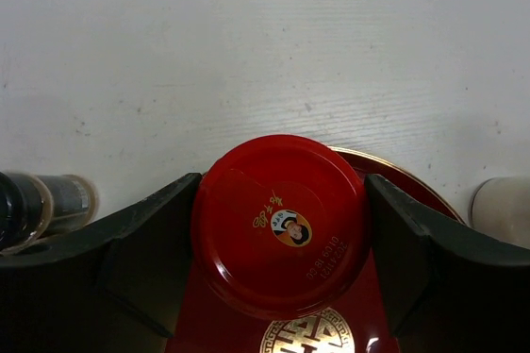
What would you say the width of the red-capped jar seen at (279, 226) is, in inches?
Somewhere near 2.4 in.
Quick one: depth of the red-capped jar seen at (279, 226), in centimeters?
Approximately 12.5 cm.
